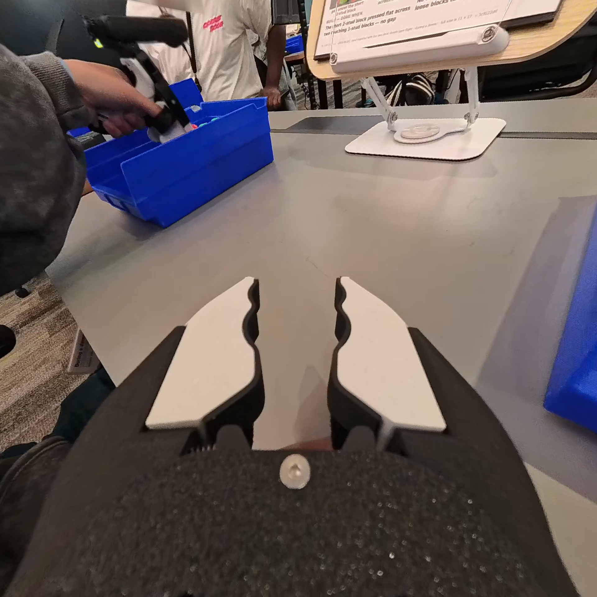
The point at (276, 186) is at a depth of 428 millimetres.
From where the picture was taken, the point at (429, 188) is about 329 millimetres away.
From the lens, the point at (578, 297) is about 170 millimetres away.
In this image, the point at (0, 314) is behind the point at (311, 257) by roughly 1392 millimetres.
From the viewpoint of this photo, the point at (65, 372) is 1211 millimetres away.
Along the camera's viewing axis, the point at (263, 60) is 1276 millimetres out.
Going straight from the point at (311, 257) to the point at (0, 314) covers 2448 millimetres.
